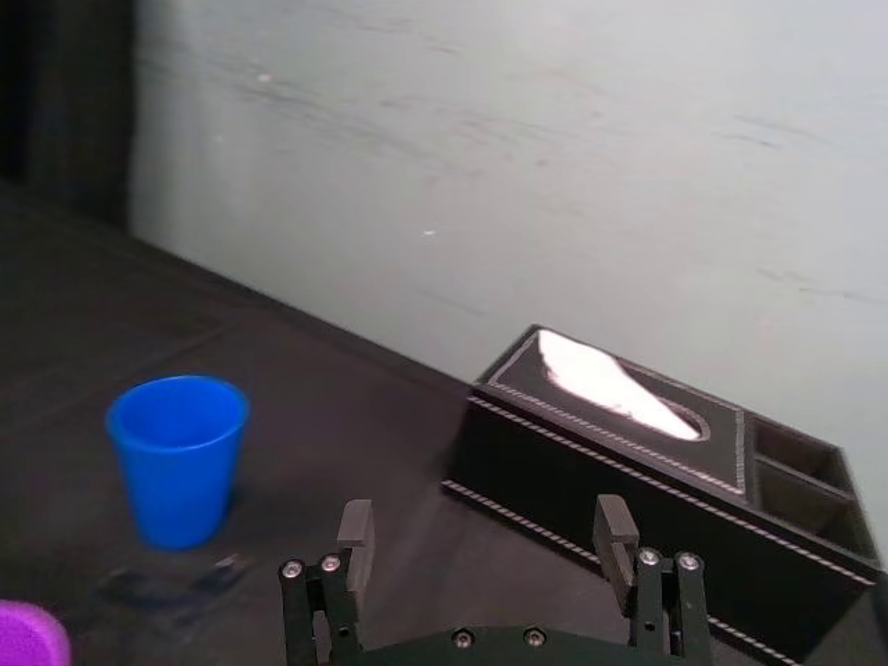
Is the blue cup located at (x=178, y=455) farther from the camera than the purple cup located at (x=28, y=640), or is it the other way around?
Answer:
The blue cup.
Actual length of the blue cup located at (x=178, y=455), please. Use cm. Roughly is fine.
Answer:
Around 9 cm.
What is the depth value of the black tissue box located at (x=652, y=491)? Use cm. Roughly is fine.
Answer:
Around 32 cm.
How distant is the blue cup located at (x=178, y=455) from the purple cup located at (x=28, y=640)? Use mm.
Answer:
Around 91 mm.
